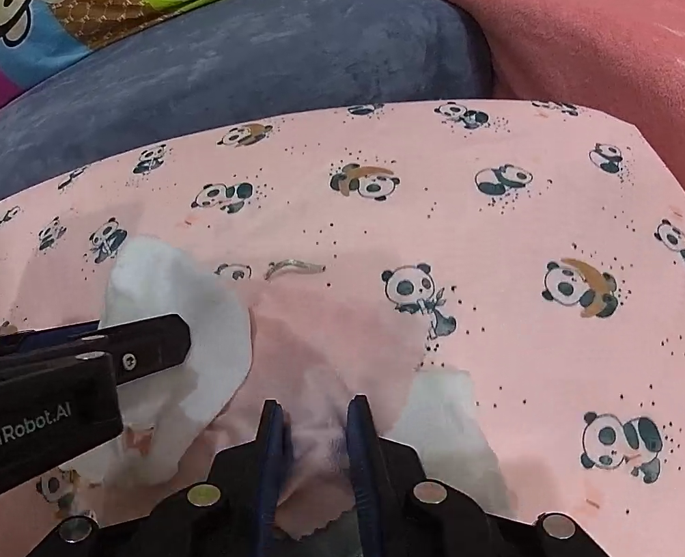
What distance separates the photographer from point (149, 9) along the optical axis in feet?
1.89

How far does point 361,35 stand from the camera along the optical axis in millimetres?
423

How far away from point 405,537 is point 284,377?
8.6 cm

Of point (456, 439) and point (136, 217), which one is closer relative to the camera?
point (456, 439)

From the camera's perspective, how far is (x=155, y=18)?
23.47 inches

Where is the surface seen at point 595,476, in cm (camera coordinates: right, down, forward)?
(8.5, 6.3, 11.0)

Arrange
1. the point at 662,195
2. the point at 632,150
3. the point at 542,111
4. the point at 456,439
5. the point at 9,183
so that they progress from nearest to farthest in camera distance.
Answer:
the point at 456,439
the point at 662,195
the point at 632,150
the point at 542,111
the point at 9,183

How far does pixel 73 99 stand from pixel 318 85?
317 millimetres

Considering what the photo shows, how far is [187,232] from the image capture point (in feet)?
0.68

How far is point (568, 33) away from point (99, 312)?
41.8 centimetres

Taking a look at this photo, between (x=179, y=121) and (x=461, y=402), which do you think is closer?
(x=461, y=402)

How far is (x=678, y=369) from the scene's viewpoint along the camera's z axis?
12.6 centimetres

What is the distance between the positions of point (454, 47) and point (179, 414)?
50.0cm

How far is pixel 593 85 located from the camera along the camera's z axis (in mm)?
295

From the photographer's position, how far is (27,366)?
0.07m

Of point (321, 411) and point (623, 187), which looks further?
point (623, 187)

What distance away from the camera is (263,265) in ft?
0.61

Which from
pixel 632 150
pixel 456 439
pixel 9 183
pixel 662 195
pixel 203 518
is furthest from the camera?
pixel 9 183

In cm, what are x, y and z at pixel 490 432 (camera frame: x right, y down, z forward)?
(5.0, 5.0, 12.7)

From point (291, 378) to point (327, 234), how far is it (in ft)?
0.24

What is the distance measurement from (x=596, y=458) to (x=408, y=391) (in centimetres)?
7.1

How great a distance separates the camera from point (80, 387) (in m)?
0.08

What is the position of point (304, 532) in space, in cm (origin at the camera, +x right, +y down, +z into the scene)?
(-1.1, 7.8, 11.4)
